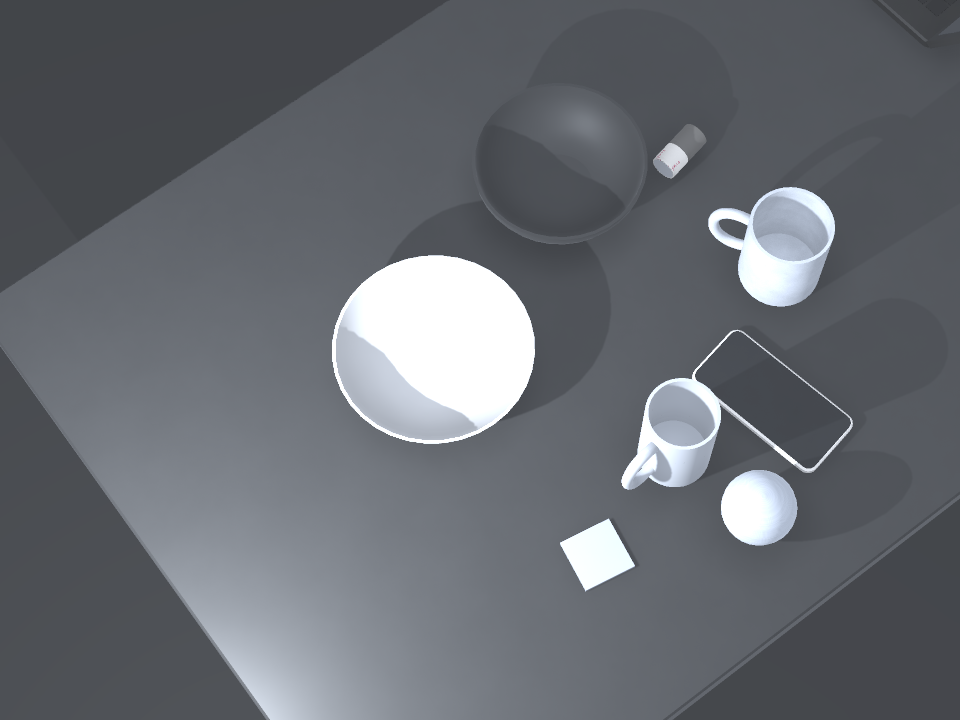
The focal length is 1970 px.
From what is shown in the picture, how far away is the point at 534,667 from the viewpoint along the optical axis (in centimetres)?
172.6

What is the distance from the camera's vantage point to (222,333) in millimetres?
1847

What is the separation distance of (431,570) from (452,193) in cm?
37.5

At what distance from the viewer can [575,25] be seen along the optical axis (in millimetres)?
1965

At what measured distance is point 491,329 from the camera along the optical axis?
1.83m

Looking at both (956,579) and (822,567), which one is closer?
(822,567)

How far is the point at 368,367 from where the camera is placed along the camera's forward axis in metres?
1.82

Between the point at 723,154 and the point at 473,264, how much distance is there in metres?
0.29

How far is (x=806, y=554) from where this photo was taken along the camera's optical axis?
1.76 m

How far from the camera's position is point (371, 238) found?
188.1 cm

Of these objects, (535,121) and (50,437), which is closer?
(535,121)

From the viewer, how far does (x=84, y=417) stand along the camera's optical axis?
181.8 centimetres

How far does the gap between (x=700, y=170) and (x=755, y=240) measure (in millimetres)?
157

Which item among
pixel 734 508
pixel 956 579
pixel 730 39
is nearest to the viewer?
pixel 734 508

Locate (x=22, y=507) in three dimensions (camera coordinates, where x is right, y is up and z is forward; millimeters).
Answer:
(-601, -194, 2588)

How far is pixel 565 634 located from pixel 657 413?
8.44 inches

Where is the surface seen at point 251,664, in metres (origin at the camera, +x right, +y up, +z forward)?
(-0.201, -0.267, 1.730)
